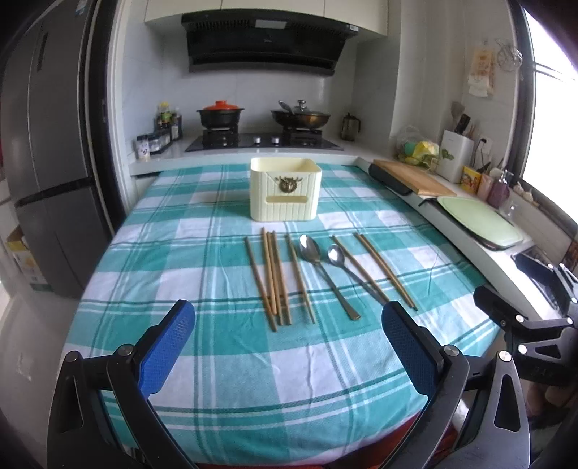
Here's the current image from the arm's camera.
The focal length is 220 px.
Question: how far behind the spot at pixel (204, 326), depth-wise, is the cream ribbed utensil holder at (285, 192)?
Answer: 20.4 cm.

Question: What is the true 3D distance from the wok at (299, 117) to the wooden board at (412, 177)?
Answer: 59.6 cm.

Question: distance the cream ribbed utensil holder at (285, 192) and the checked tablecloth at (216, 360)
Answer: 36.6 cm.

Question: Is distance camera to the knife block at (457, 152) smaller than 190 cm? (Y/N)
Answer: Y.

Question: From the camera's point of view, is the spot at pixel (258, 352) more than 40 cm away? (Y/N)
Answer: N.

Question: What's the range from the camera to the checked tablecloth at (216, 360)?
Answer: 24.6 cm.

